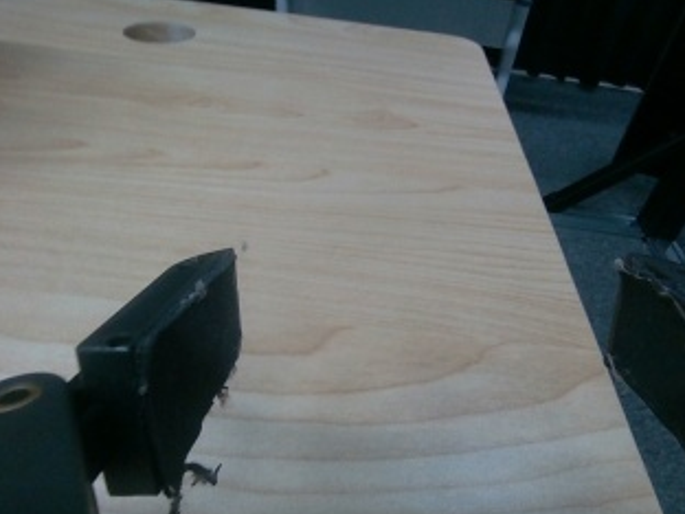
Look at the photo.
camera depth of the spot at pixel [578, 172] - 112.8 cm.
the spot at pixel [380, 350] depth estimate - 15.1 cm.
deeper of the spot at pixel [321, 462] and the spot at pixel [413, 374] - The spot at pixel [413, 374].
the spot at pixel [51, 104] or the spot at pixel [589, 447] in front - The spot at pixel [589, 447].
the spot at pixel [75, 323] camera range - 15.1 cm.
